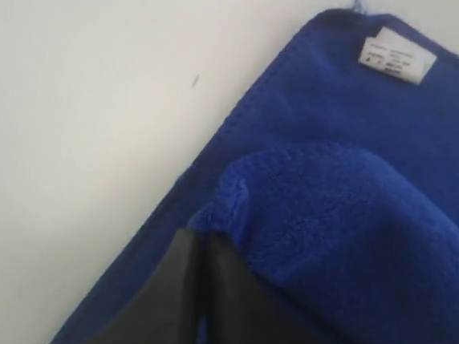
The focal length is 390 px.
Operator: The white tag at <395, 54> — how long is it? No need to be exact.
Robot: 3 centimeters
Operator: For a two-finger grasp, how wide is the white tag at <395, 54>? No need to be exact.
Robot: 2 centimeters
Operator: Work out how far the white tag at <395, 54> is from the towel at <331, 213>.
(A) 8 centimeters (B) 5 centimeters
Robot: A
